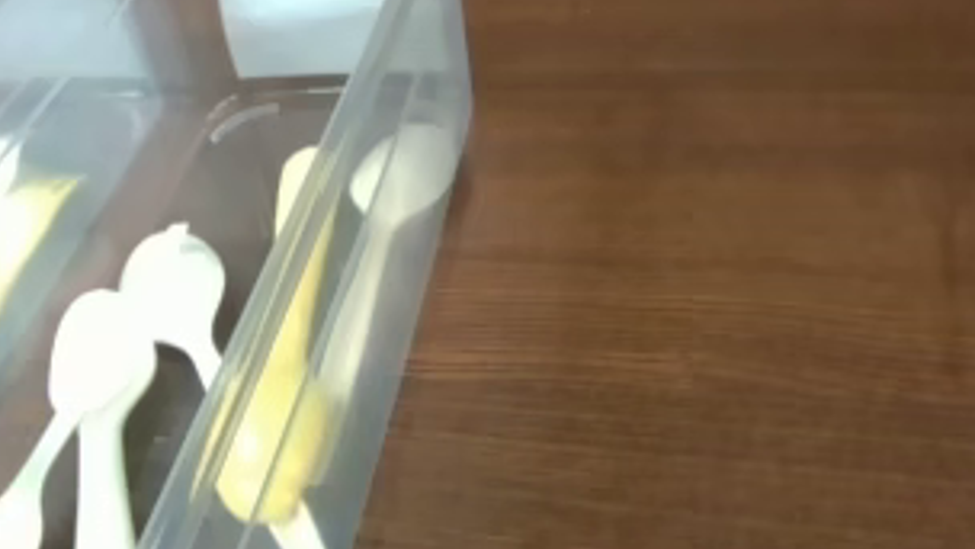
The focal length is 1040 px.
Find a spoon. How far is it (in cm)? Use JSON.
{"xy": [171, 280], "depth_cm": 34.4}
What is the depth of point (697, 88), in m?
0.40
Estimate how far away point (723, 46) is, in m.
0.42
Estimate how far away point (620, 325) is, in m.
0.32
